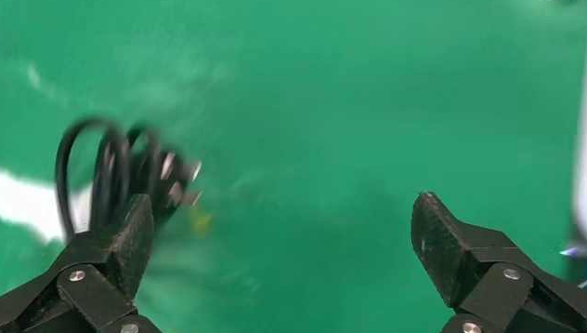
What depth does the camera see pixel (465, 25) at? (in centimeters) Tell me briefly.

From the lens, pixel (465, 25) is about 26.5 centimetres away.

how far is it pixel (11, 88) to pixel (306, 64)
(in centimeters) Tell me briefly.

Measured in 3D, the distance from pixel (11, 88) to pixel (306, 64) is 18.6 centimetres.

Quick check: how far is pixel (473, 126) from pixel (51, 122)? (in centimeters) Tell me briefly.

The distance separating pixel (473, 126) and pixel (51, 122) is roughly 25.9 centimetres.

